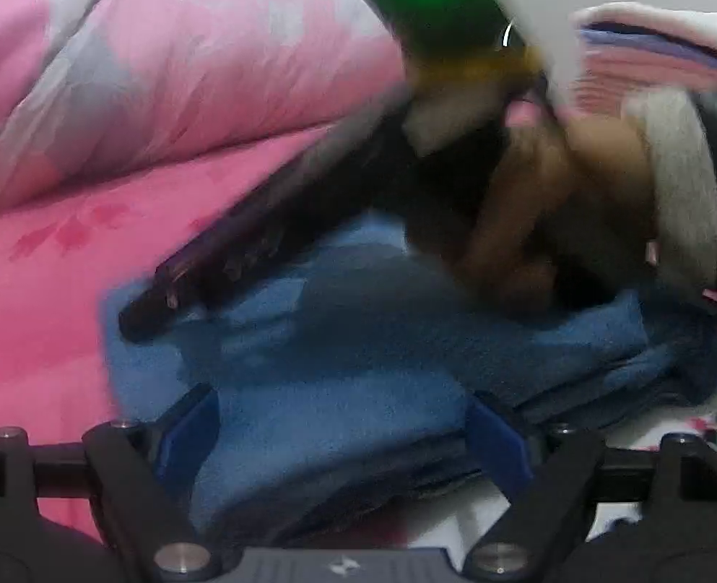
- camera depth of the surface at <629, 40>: 63.3 centimeters
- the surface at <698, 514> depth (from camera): 6.3 centimeters
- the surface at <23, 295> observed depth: 32.2 centimeters
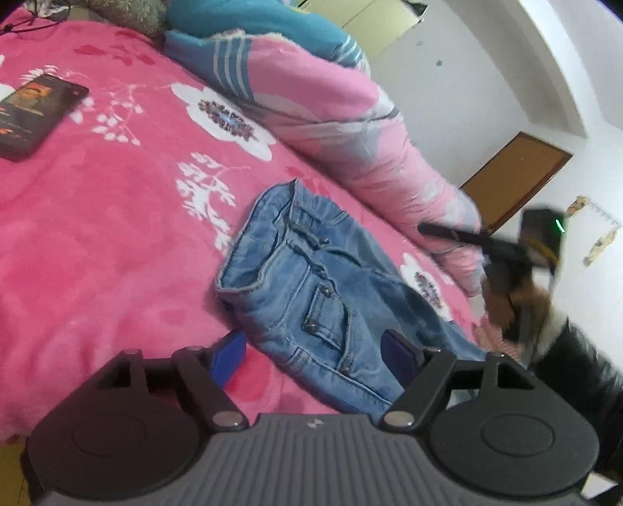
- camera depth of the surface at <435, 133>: 254.3 centimeters
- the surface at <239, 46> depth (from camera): 46.7 centimeters
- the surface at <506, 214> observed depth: 212.6 centimeters
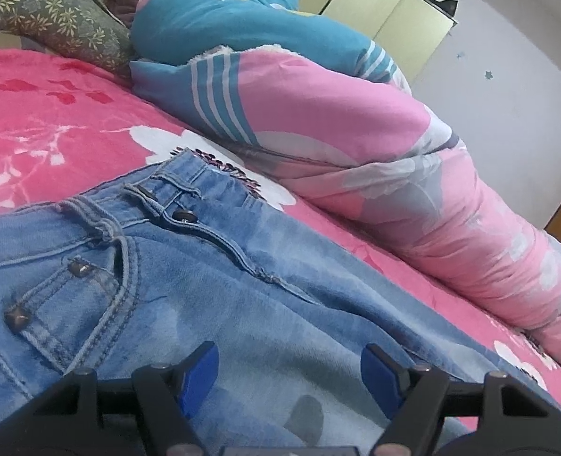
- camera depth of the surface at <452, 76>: 227.8 centimeters
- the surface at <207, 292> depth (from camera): 18.0 centimeters
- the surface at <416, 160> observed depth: 54.8 centimeters
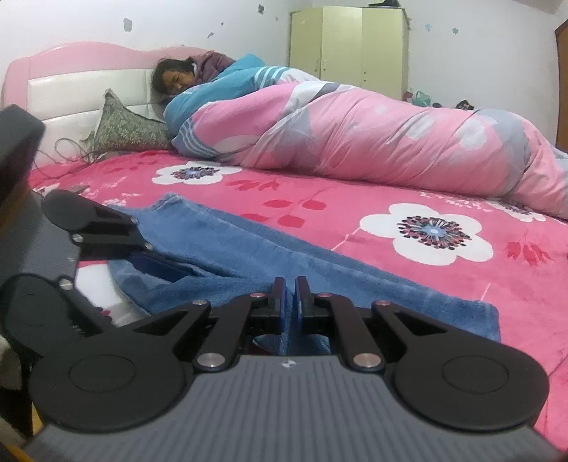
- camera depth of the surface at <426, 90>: 200.6 centimeters
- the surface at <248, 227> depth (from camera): 33.5 centimeters
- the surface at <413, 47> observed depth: 190.9 centimeters
